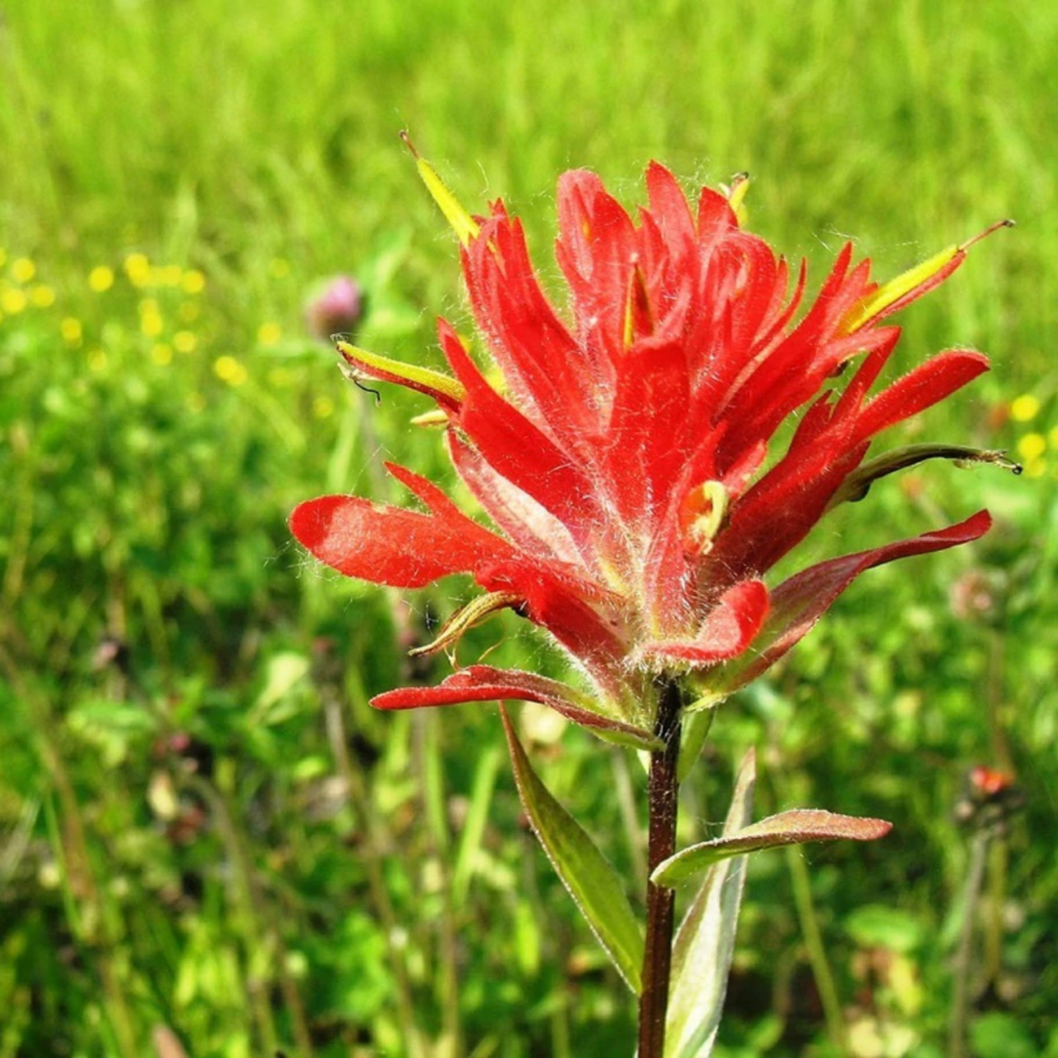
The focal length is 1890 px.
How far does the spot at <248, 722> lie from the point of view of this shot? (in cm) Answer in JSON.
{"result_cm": 23.7}
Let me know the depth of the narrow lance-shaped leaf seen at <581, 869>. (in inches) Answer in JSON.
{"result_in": 6.6}
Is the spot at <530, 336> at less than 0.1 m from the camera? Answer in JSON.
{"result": false}
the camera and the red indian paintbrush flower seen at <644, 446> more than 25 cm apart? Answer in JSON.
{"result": false}
